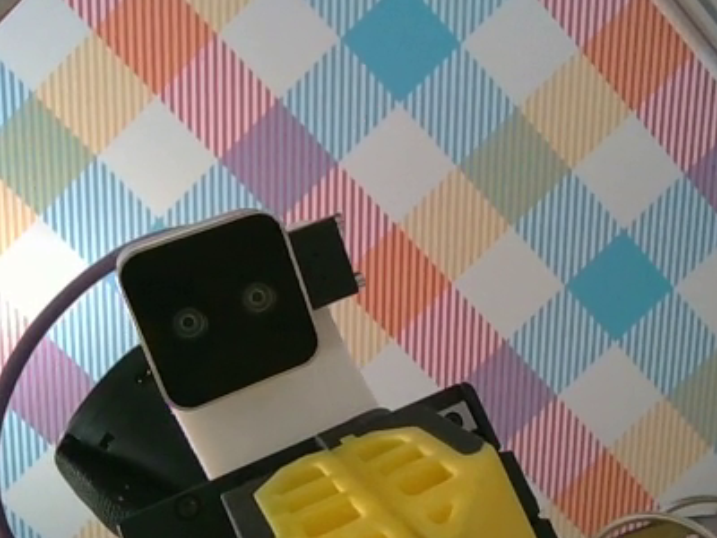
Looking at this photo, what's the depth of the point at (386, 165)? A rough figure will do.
About 29 inches.
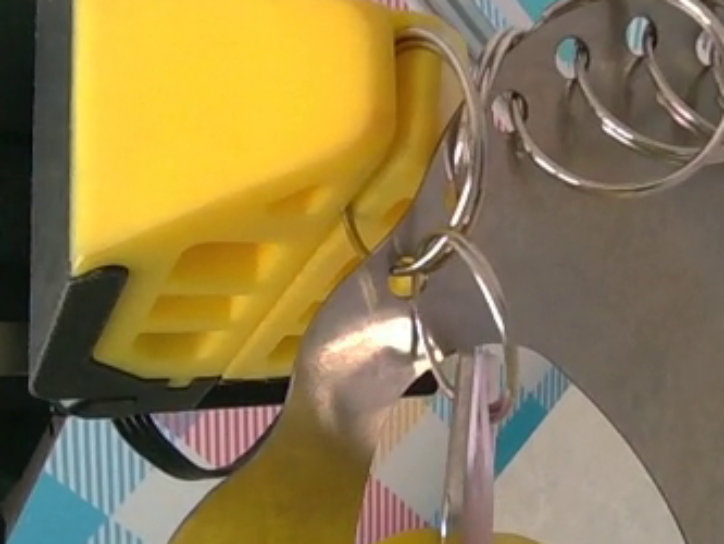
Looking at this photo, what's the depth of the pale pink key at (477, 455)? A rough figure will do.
About 3 inches.
